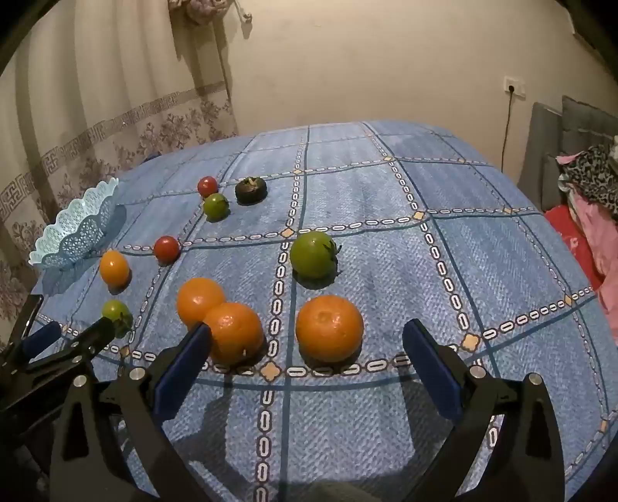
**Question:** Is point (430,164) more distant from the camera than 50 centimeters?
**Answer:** No.

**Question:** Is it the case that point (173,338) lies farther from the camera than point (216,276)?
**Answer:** No.

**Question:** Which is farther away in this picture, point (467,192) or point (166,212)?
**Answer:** point (166,212)

